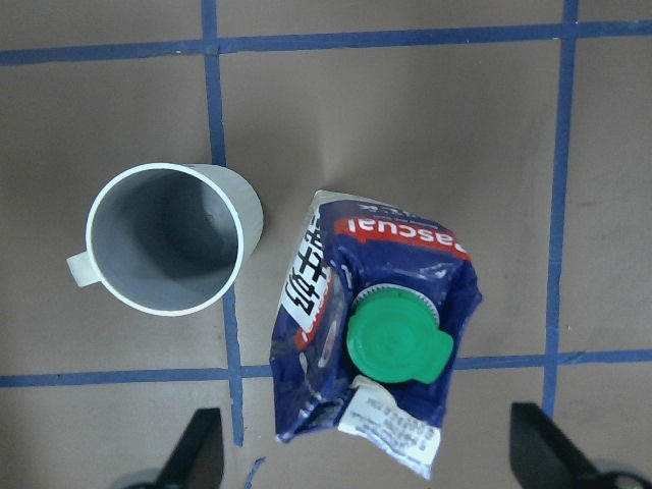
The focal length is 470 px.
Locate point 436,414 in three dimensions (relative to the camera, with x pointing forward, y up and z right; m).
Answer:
(0.159, -0.057, 0.036)

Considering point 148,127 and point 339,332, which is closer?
point 339,332

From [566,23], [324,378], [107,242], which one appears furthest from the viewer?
[566,23]

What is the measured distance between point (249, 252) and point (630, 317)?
0.29 meters

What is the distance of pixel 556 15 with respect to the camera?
31.7 centimetres

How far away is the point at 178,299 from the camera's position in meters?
0.28

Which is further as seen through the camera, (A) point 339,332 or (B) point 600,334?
(B) point 600,334

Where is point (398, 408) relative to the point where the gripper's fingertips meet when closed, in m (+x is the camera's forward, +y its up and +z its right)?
(0.002, 0.002, 0.012)

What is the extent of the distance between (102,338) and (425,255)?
0.29 meters

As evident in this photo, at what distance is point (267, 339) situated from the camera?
36.4 centimetres

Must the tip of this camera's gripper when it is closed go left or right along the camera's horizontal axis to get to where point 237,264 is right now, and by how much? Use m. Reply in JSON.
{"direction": "left", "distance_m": 0.060}

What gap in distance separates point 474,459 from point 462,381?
0.07 metres

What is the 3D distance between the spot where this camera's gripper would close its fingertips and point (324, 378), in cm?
1.8

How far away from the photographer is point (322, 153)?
336 millimetres

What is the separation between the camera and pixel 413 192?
13.44 inches

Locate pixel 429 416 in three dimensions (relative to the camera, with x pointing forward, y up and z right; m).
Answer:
(0.159, -0.058, 0.034)

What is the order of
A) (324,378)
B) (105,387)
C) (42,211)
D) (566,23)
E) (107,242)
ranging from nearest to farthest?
(324,378) < (107,242) < (566,23) < (42,211) < (105,387)

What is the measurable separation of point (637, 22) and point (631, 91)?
0.146 feet

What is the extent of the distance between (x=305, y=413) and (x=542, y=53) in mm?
291

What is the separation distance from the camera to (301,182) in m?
0.34

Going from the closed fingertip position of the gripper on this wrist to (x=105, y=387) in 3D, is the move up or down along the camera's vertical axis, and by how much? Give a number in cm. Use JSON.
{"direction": "down", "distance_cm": 5.5}

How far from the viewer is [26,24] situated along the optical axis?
0.32 m

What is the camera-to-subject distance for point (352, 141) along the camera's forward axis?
0.33m

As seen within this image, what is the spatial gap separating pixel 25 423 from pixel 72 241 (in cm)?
15.8

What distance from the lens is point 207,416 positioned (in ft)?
0.45

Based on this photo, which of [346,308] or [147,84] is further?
[147,84]

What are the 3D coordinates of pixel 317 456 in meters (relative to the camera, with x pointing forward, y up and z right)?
(0.384, -0.172, -0.009)
